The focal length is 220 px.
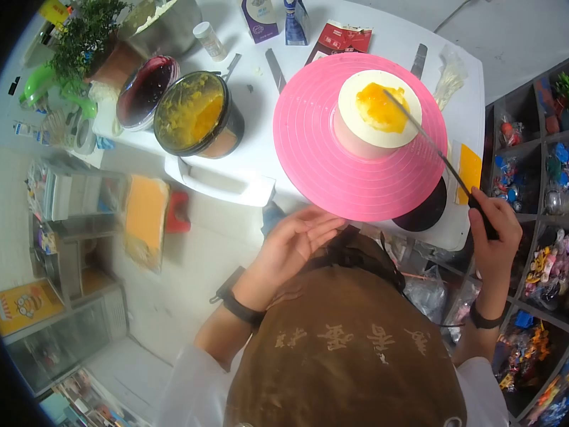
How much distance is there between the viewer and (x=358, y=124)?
0.236 m

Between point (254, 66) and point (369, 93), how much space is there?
1.205 ft

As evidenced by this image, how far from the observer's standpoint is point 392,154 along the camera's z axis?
0.988 feet

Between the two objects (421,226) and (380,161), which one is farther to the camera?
(421,226)

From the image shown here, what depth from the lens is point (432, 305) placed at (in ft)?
2.628

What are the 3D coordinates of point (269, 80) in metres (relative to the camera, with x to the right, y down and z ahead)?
(-0.044, -0.316, 0.453)

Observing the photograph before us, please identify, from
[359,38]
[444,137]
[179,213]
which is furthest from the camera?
[179,213]

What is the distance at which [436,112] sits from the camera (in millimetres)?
283

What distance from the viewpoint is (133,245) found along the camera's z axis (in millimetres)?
1237

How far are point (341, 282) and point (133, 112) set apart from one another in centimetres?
64.3

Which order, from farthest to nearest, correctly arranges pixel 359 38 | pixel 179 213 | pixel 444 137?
pixel 179 213 → pixel 359 38 → pixel 444 137

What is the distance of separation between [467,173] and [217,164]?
61.8 cm

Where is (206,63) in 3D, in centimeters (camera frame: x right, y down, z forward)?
(-23.4, -41.6, 48.4)

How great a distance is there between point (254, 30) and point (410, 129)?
0.469 meters

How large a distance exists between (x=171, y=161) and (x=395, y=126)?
51.0cm

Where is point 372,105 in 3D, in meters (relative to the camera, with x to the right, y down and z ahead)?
(0.107, -0.135, 0.233)

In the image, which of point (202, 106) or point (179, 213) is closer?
point (202, 106)

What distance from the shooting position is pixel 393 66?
29.2 cm

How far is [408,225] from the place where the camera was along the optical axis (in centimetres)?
42.2

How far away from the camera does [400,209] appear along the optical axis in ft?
1.007

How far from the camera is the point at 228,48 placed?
472 millimetres

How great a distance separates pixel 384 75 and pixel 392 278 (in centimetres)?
32.6
